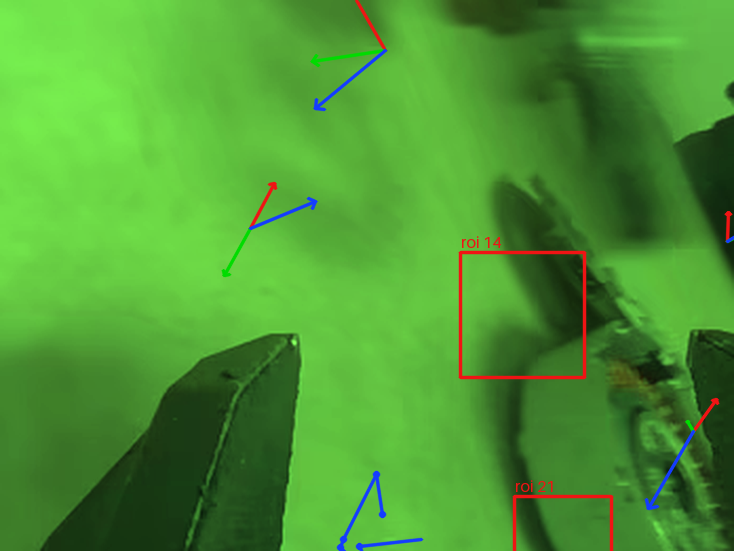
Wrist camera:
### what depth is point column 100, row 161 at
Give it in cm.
13.9 centimeters.

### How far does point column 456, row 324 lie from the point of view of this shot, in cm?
21.0 centimeters.

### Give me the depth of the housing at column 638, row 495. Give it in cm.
18.5 centimeters.

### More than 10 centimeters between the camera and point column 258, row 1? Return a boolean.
True

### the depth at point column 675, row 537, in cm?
18.9 centimeters.

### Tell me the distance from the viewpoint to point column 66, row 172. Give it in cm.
13.2 centimeters.

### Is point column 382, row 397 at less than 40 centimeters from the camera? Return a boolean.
True

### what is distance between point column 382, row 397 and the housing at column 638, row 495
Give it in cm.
6.6 centimeters.

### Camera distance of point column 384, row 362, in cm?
17.4 centimeters.

